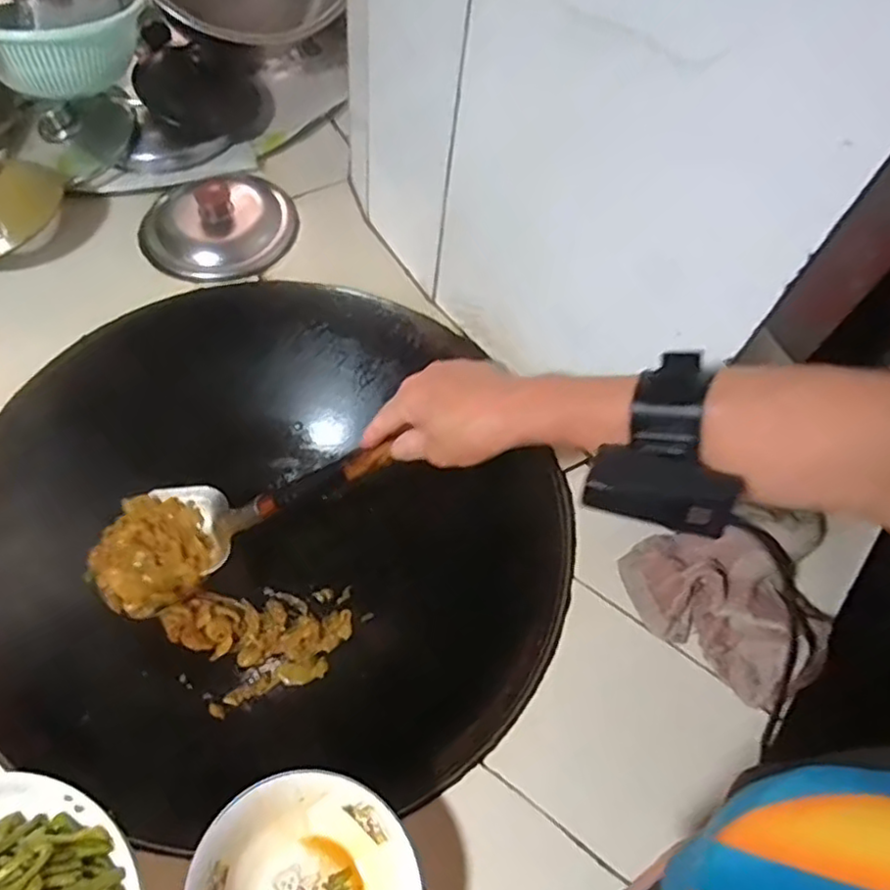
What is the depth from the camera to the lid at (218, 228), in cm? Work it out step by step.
Edge pixels: (139, 245), (298, 215)
Real size across the view ≈ 19.4 cm
Apparent size = sqrt((298 - 139)^2 + (245 - 215)^2) = 162 px
Focal length ≈ 660 px
Distance from the camera = focal length * real size / apparent size = 660 * 19.4 / 162 = 79.0 cm
